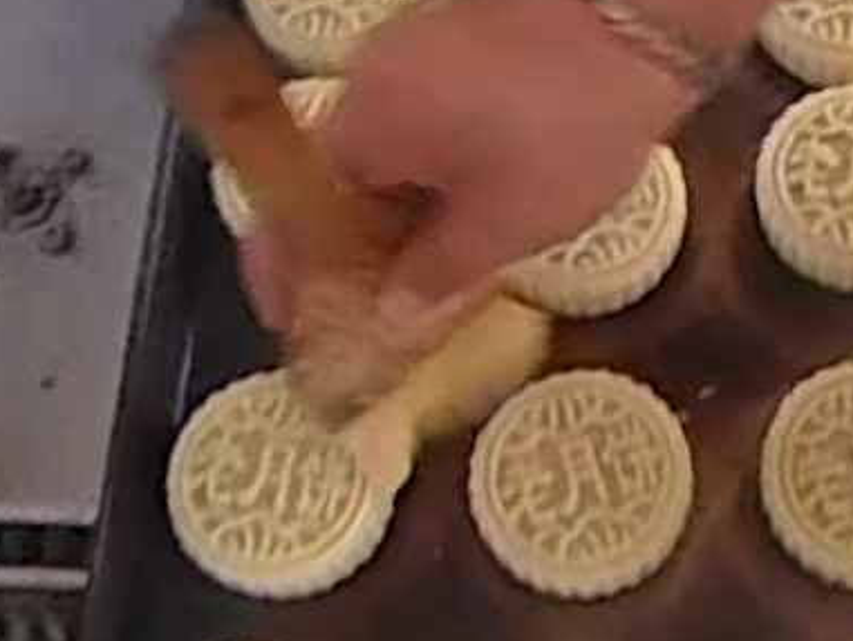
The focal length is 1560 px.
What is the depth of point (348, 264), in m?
0.424
